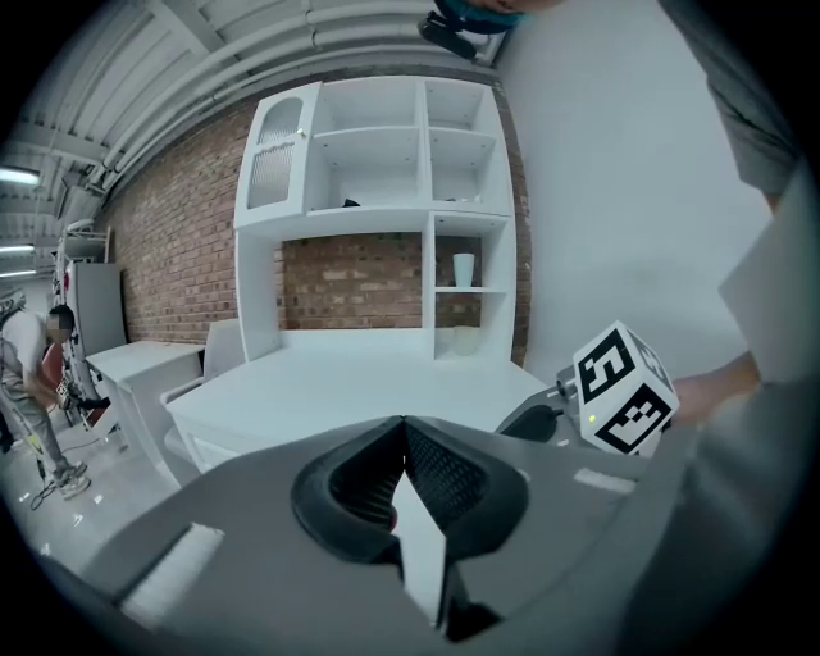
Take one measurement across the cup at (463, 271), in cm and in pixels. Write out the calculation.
Physical span ≈ 12.6 cm
Opposite edges: (463, 253), (463, 287)
Span in the image = 287 - 253 = 34 px
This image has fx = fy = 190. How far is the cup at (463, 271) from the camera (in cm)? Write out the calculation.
Depth = focal length * physical span / span in the image = 190 * 12.6 / 34 = 70.4 cm
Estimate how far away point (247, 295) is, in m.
0.619
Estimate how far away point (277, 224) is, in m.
0.571
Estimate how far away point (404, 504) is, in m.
0.286
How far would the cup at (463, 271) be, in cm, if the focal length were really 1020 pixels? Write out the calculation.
Depth = focal length * physical span / span in the image = 1020 * 12.6 / 34 = 378.0 cm
